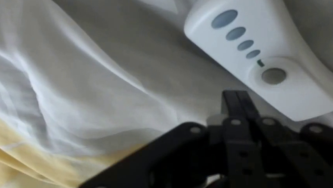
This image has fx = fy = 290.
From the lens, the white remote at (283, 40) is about 166 mm away.
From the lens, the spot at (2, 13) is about 157 mm away.
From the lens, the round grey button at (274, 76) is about 183 mm away.
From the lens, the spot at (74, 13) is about 191 mm away.
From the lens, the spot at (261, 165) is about 92 mm away.
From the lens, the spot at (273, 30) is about 163 mm away.
